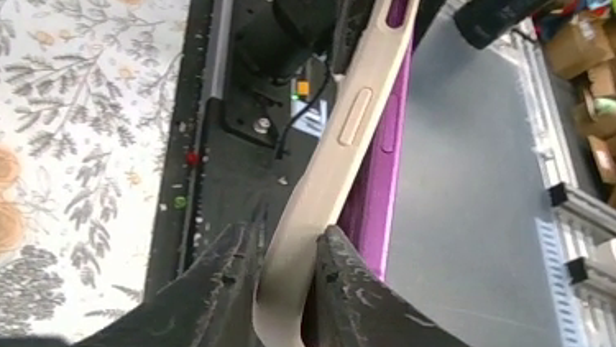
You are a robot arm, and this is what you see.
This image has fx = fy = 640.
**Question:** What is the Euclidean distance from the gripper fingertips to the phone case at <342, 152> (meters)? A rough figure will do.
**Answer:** 0.03 meters

